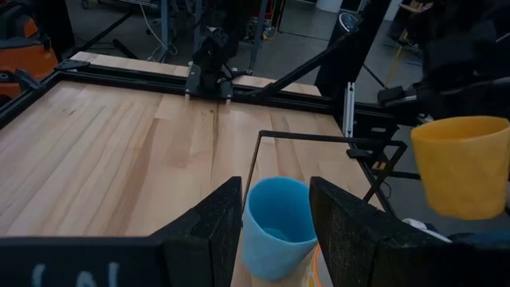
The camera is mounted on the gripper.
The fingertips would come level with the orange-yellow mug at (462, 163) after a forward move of ninety-two millimetres.
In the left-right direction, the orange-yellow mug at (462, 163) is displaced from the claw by one hundred fifty-four millimetres to the right.
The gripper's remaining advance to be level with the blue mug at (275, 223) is one hundred ninety-nine millimetres.
